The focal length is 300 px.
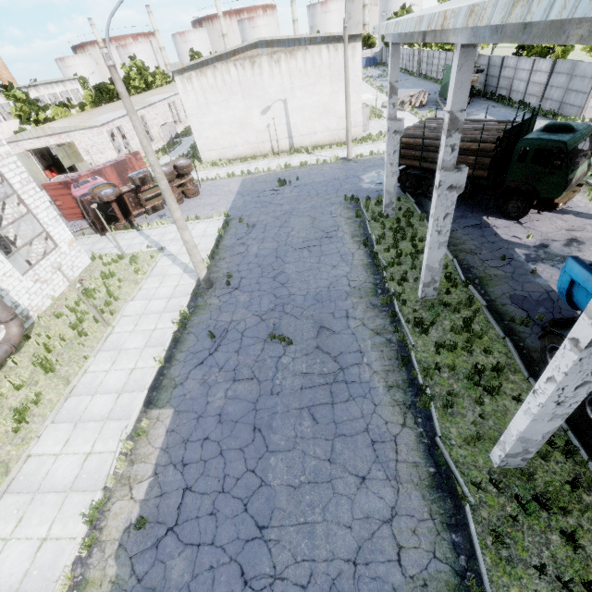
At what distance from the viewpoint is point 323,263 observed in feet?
47.2

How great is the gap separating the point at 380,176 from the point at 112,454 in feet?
71.8

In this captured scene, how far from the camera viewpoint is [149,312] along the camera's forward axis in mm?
13539

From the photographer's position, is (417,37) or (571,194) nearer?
(417,37)

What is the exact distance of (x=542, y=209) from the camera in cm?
1348

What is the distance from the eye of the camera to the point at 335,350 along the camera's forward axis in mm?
10227

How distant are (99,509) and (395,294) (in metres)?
11.2

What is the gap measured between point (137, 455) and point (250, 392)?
11.7 feet

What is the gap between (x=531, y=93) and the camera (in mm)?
28844

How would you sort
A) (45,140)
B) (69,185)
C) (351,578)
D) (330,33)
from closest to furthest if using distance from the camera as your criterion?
(351,578)
(69,185)
(330,33)
(45,140)

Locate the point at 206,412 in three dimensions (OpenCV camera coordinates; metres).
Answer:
(-2.79, 3.63, 9.25)

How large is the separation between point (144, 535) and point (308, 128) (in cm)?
3114

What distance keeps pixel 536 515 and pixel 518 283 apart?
8044mm

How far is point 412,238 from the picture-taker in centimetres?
1426

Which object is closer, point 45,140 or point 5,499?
point 5,499

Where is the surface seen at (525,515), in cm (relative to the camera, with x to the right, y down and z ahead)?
(486, 464, 626)

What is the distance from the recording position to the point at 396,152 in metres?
14.6

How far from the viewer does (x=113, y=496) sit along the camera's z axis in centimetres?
780

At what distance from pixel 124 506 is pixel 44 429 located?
439 centimetres

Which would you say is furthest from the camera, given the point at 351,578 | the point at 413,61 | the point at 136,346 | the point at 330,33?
the point at 413,61

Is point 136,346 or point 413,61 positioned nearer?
point 136,346

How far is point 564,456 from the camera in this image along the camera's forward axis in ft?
22.8

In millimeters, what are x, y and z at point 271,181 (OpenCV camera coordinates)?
(-1997, -9305, 24109)
